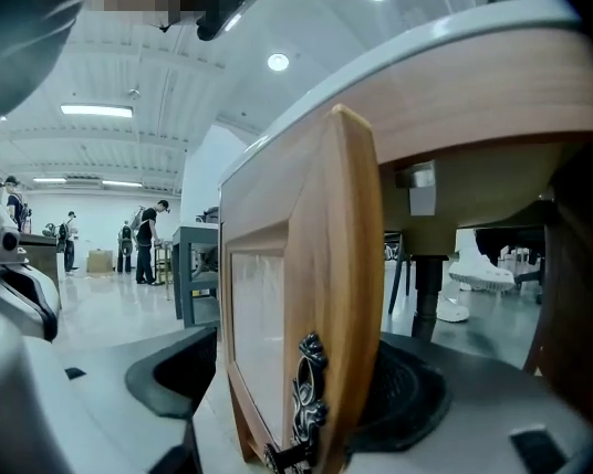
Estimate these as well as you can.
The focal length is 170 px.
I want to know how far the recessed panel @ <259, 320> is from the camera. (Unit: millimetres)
Maybe 191 millimetres.
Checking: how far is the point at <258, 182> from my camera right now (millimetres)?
Somewhere near 190 millimetres.
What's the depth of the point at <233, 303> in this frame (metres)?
The camera is 0.245 metres from the point at <233, 303>.
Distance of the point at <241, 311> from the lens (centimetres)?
The point at <241, 311> sits about 22.5 centimetres away.
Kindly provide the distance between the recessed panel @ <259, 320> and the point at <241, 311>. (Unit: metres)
Close to 0.049 metres.
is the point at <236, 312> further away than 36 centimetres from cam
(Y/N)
N.
